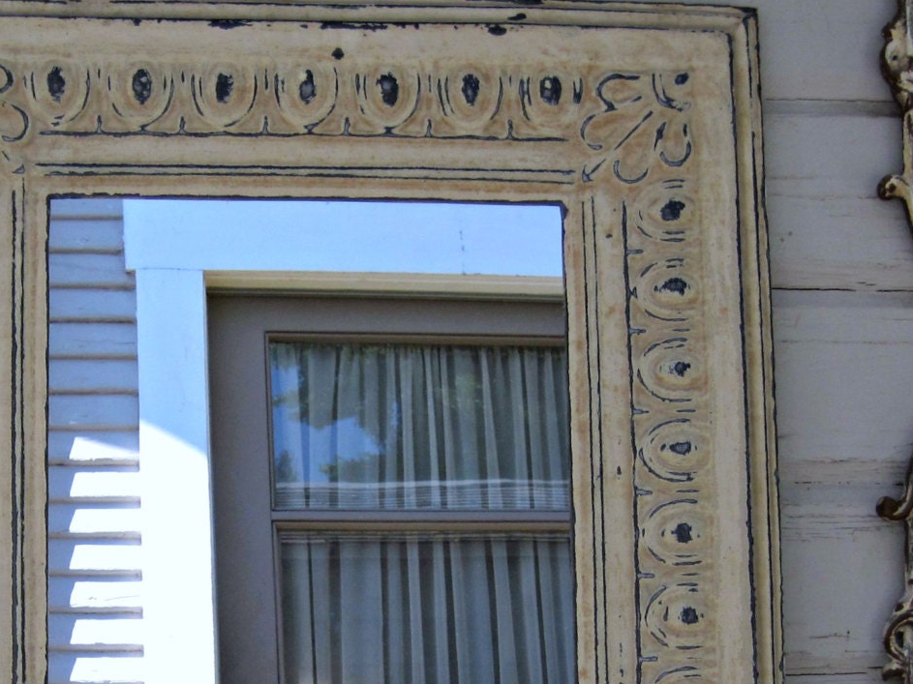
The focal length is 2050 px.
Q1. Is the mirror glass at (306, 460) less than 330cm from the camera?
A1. yep

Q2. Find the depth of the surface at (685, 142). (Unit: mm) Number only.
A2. 1348

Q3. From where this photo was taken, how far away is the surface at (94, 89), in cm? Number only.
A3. 132.5

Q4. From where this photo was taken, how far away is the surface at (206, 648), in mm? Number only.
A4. 1294

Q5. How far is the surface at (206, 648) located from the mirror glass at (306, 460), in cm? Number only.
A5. 14.0

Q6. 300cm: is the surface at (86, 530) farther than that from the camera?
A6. nope

